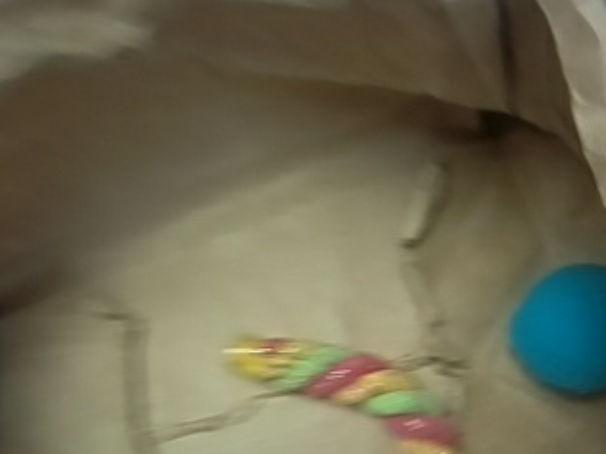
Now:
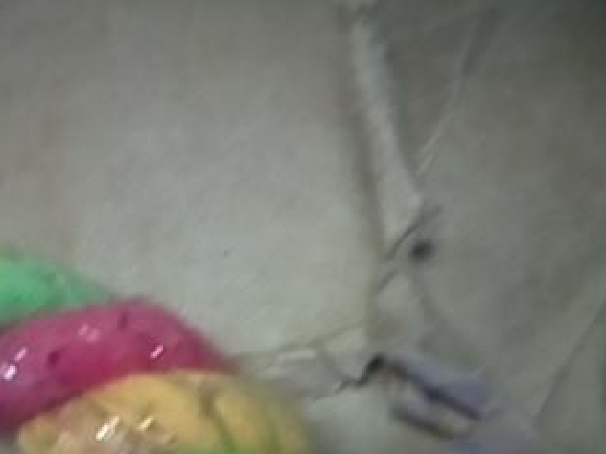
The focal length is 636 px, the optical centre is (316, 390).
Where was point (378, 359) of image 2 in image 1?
[430, 357]
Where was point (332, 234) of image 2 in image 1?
[410, 318]
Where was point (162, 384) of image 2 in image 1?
[376, 374]
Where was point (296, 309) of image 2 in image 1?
[402, 344]
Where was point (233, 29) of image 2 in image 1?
[366, 252]
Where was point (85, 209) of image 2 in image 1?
[331, 322]
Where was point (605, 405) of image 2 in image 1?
[507, 359]
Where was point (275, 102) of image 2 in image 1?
[385, 276]
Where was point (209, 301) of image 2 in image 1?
[375, 346]
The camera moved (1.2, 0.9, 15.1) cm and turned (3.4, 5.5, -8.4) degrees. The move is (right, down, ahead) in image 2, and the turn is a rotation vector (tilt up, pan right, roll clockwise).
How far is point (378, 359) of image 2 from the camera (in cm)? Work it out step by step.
Same point in image 1: (430, 357)
Lens distortion: small
Corrected for the turn = (430, 357) rotated by (-3.4, -5.5, 8.4) degrees = (369, 407)
Shift in y = 407 - 359 = 48 px
Pixels from centre = 407 - 390 = 17 px
Depth = (focal length * move down - pixels from centre * move ahead) / shift = (636 * 0.9 - 17 * 15.1) / 48 = (572.4 - 256.7) / 48 = 315.7 / 48 = 6.6 cm
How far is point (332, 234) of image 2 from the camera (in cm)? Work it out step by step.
Same point in image 1: (410, 318)
Lens distortion: small
Corrected for the turn = (410, 318) rotated by (-3.4, -5.5, 8.4) degrees = (355, 366)
Shift in y = 366 - 234 = 132 px
Pixels from centre = 366 - 390 = -24 px
Depth = (focal length * move down - pixels from centre * move ahead) / shift = (636 * 0.9 - (-24) * 15.1) / 132 = (572.4 - (-362.4)) / 132 = 934.8 / 132 = 7.1 cm
